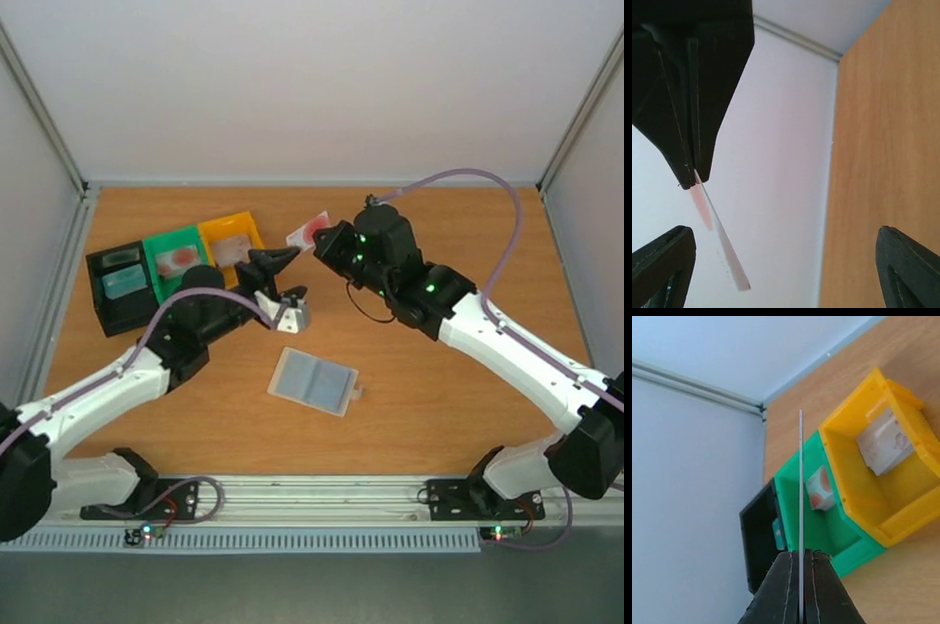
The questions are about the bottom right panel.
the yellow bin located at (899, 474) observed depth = 44.2cm
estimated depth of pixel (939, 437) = 40.5cm
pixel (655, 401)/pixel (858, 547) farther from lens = Pixel (655, 401)
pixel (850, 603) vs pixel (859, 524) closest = Pixel (850, 603)
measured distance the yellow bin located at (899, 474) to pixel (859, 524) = 9.3cm
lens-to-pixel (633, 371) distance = 69.8cm
